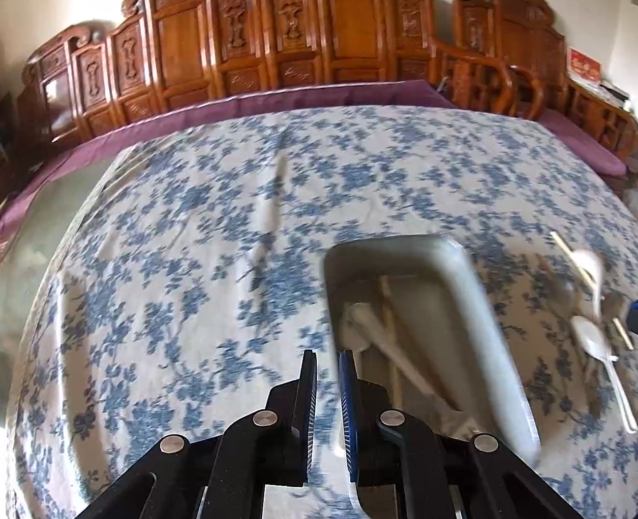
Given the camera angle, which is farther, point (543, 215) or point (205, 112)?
point (205, 112)

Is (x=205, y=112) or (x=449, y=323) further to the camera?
(x=205, y=112)

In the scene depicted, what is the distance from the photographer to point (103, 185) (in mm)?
468

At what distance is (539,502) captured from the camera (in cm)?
3.6

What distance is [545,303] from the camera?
255 millimetres

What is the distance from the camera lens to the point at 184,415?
0.206 metres

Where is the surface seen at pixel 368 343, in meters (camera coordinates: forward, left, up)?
(0.241, -0.041, -0.069)

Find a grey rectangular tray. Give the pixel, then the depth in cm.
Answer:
[492, 322], 19.1 cm

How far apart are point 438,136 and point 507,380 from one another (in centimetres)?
46.0

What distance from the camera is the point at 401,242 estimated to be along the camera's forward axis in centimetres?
25.3

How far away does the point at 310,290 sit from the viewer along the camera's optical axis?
283mm

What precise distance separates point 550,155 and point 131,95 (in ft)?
4.937

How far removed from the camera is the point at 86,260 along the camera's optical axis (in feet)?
1.098

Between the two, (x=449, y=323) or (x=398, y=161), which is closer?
(x=449, y=323)

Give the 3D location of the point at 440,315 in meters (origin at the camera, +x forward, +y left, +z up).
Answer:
(0.254, -0.109, -0.049)

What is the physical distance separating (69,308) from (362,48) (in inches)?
49.91

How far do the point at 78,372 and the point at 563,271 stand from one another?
564mm

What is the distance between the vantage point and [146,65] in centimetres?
94.2
